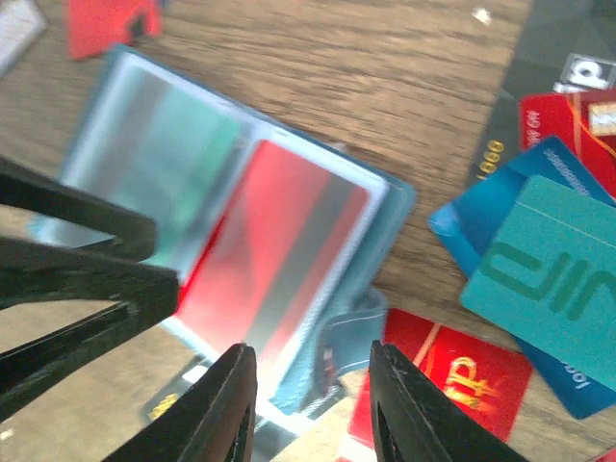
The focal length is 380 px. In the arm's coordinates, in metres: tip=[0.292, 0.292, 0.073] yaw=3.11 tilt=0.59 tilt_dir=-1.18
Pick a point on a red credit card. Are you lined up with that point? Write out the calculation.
Red credit card: at (580, 117)
Spot straight below the gripper: (341, 338)
Gap right in the picture ≈ 0.085 m
Gap up in the picture ≈ 0.079 m
Picture right, in the arm's axes = (cos(yaw), sin(yaw)) = (cos(3.11), sin(3.11)) = (-1.000, 0.032)
Picture up, in the arm's axes = (-sin(yaw), cos(yaw)) = (-0.032, -1.000)
Move = gap right × picture right + gap up × picture up = 0.085 × (-1.000, 0.032) + 0.079 × (-0.032, -1.000) = (-0.088, -0.076) m
Target = tip + move = (0.292, 0.292) + (-0.088, -0.076) = (0.204, 0.216) m
Distance to move = √((-0.088)² + (-0.076)²) = 0.116 m
Lined up (within 0.02 m)? 0.116 ≥ 0.02, so no
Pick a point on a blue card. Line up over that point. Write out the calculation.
Blue card: at (467, 223)
Spot straight below the gripper: (341, 338)
Gap right in the picture ≈ 0.046 m
Gap up in the picture ≈ 0.041 m
Picture right, in the arm's axes = (cos(yaw), sin(yaw)) = (cos(3.11), sin(3.11)) = (-1.000, 0.032)
Picture up, in the arm's axes = (-sin(yaw), cos(yaw)) = (-0.032, -1.000)
Move = gap right × picture right + gap up × picture up = 0.046 × (-1.000, 0.032) + 0.041 × (-0.032, -1.000) = (-0.047, -0.040) m
Target = tip + move = (0.292, 0.292) + (-0.047, -0.040) = (0.245, 0.252) m
Distance to move = √((-0.047)² + (-0.040)²) = 0.062 m
Lined up before moving (within 0.02 m)? 0.062 ≥ 0.02, so no
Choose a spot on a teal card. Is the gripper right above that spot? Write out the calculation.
Teal card: at (542, 283)
Spot straight below the gripper: (341, 338)
Gap right in the picture ≈ 0.069 m
Gap up in the picture ≈ 0.020 m
Picture right, in the arm's axes = (cos(yaw), sin(yaw)) = (cos(3.11), sin(3.11)) = (-1.000, 0.032)
Picture up, in the arm's axes = (-sin(yaw), cos(yaw)) = (-0.032, -1.000)
Move = gap right × picture right + gap up × picture up = 0.069 × (-1.000, 0.032) + 0.020 × (-0.032, -1.000) = (-0.070, -0.018) m
Target = tip + move = (0.292, 0.292) + (-0.070, -0.018) = (0.222, 0.274) m
Distance to move = √((-0.070)² + (-0.018)²) = 0.072 m
Lined up (within 0.02 m)? 0.072 ≥ 0.02, so no
